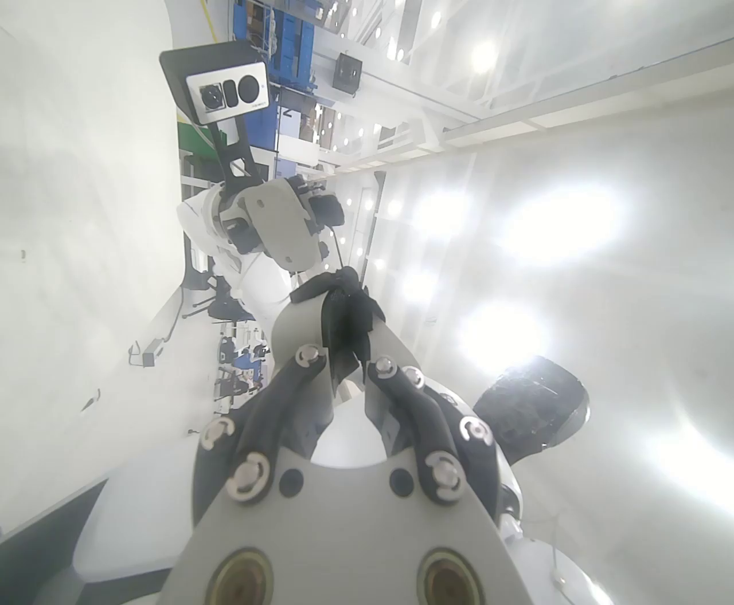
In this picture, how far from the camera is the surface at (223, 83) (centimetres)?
18.2

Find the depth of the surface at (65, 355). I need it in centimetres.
29.0

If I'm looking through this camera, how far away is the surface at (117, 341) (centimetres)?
38.7

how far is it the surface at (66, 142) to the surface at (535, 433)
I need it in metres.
0.854

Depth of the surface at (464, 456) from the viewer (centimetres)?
6.9

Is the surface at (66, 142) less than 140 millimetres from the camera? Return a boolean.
False

